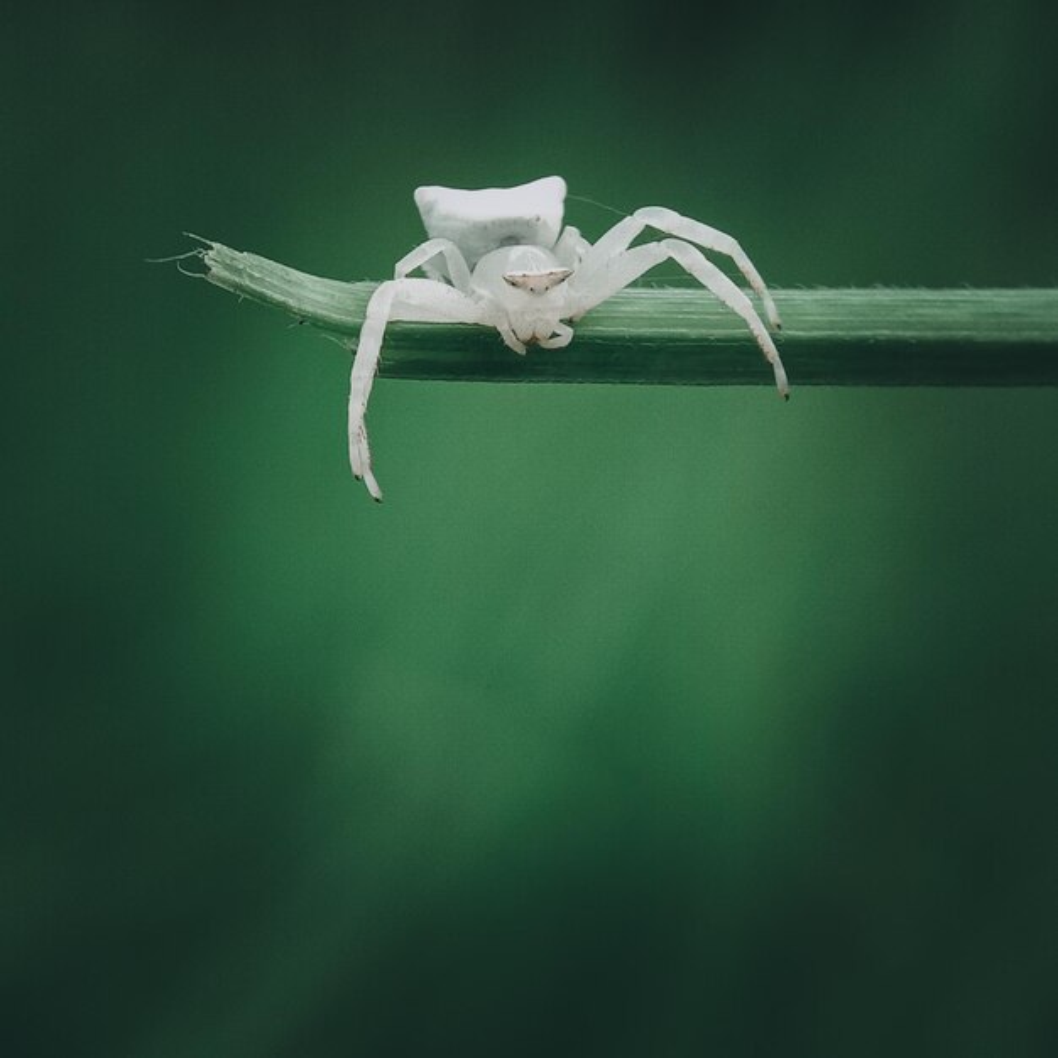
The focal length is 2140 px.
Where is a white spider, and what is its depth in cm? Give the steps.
Location: (531, 278)
Edges: (369, 305), (737, 244)
Apparent size = sqrt((737 - 369)**2 + (305 - 244)**2) = 373 px
Actual size ~ 1.5 cm
Distance from the camera = focal length * actual size / apparent size = 2140 * 1.5 / 373 = 8.6 cm
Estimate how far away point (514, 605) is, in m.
0.11
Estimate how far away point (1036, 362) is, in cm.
6.6
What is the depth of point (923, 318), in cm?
6.8
